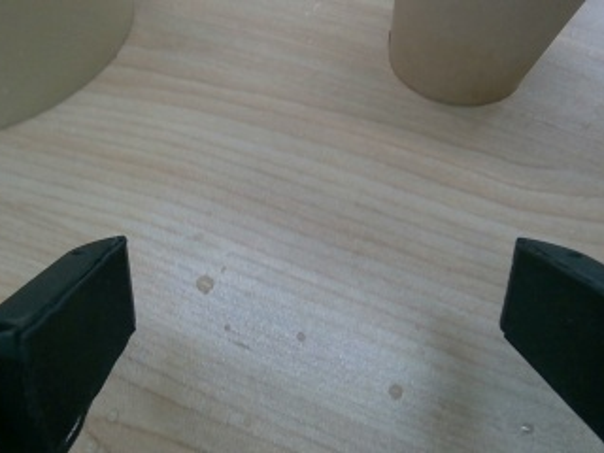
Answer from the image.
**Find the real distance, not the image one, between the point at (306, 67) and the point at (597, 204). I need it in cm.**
11.6 centimeters.

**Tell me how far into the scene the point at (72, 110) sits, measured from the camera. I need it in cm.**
15.6 centimeters.

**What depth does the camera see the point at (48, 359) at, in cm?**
5.8 centimeters.

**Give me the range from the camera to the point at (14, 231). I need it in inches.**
5.1 inches.

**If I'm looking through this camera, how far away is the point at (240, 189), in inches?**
5.5 inches.

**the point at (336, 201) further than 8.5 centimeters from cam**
Yep.

